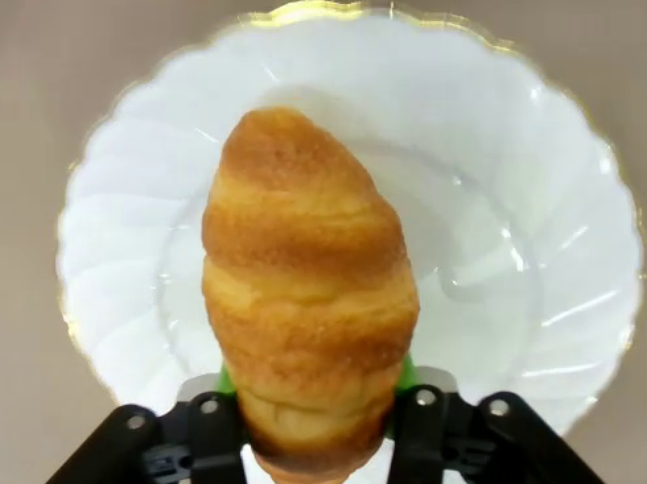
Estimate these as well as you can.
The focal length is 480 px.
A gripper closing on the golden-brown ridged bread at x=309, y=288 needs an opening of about 4.6 cm.
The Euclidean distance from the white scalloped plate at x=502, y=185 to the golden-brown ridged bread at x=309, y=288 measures 7.2 cm.
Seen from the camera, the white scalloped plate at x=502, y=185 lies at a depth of 13.1 cm.
